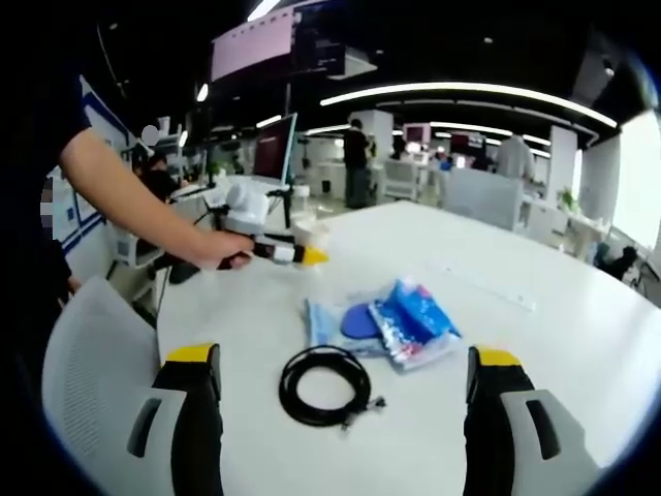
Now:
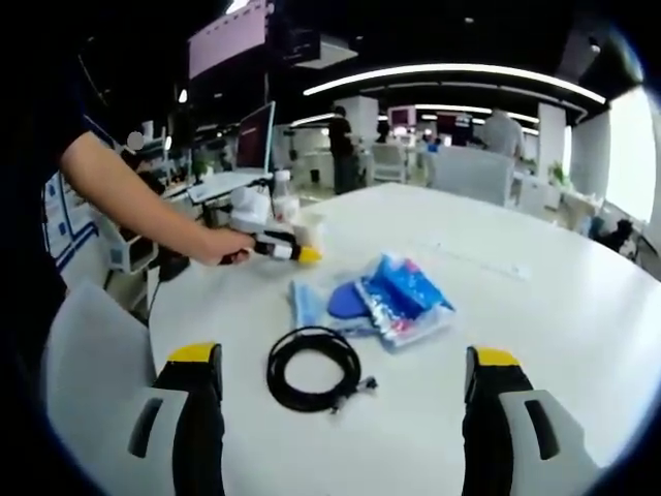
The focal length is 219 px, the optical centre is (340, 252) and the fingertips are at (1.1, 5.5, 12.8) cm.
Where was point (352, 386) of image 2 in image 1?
[362, 405]
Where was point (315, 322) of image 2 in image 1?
[328, 341]
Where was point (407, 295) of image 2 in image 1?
[418, 320]
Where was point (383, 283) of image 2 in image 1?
[396, 307]
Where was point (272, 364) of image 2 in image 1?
[285, 379]
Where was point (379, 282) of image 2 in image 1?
[392, 306]
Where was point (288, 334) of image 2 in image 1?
[302, 351]
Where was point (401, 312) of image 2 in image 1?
[411, 336]
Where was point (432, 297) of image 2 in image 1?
[441, 323]
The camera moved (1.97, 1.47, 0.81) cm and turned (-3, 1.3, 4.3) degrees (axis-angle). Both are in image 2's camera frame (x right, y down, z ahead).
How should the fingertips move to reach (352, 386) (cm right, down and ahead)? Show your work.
Same point in image 1: (362, 405)
Lens distortion: too large to triangulate
Estimated depth ≈ 19.6 cm
Right of the camera ≈ 1.3 cm
Down from the camera ≈ 13.9 cm
Offset = (right, down, depth) − fingertips = (1.3, 13.9, 19.6) − (1.1, 5.5, 12.8) = (0.2, 8.4, 6.8) cm
Would closing now pinch that exact spot? no
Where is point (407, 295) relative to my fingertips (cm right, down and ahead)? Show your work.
Same point in image 1: (418, 320)
Lens distortion: small
Without the rotation = (418, 320) rotated by (3, -1.3, -4.3) degrees = (416, 301)
Disparity in x = 416 − 407 = 9 px, too small to triangulate
Estimated depth ≈ 28.6 cm
Right of the camera ≈ 9.2 cm
Down from the camera ≈ 5.8 cm
Offset = (right, down, depth) − fingertips = (9.2, 5.8, 28.6) − (1.1, 5.5, 12.8) = (8.1, 0.3, 15.8) cm
Would closing now pinch that exact spot? no
